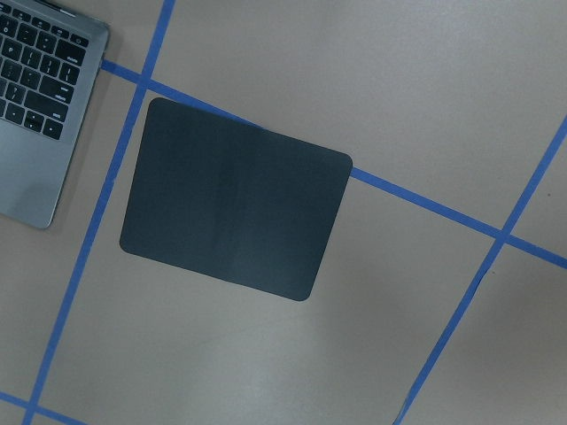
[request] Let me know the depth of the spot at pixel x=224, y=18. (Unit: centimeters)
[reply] ~38.4 centimeters
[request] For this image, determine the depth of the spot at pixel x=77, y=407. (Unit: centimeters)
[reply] ~47.6 centimeters
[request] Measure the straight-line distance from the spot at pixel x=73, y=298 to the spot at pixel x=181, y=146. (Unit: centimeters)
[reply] ~20.9 centimeters
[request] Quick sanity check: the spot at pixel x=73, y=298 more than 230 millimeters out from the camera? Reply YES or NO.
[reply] YES
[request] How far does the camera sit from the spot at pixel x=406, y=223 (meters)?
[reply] ~0.423 meters
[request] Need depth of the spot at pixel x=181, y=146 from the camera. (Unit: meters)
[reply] ~0.410 meters
